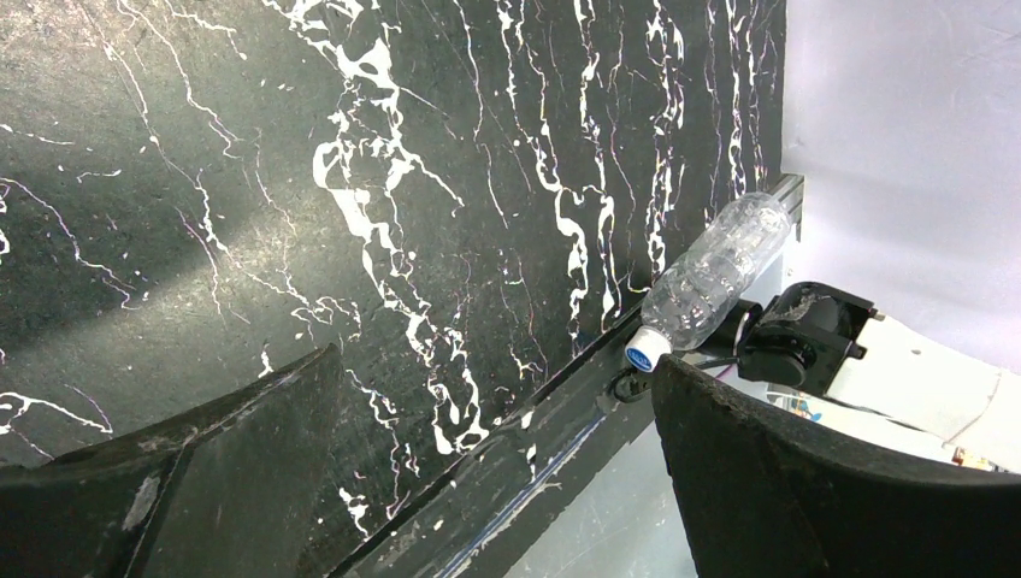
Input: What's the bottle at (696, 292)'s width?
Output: That'd be about 0.061 m.
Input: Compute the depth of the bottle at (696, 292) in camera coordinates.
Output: Maybe 0.438 m.
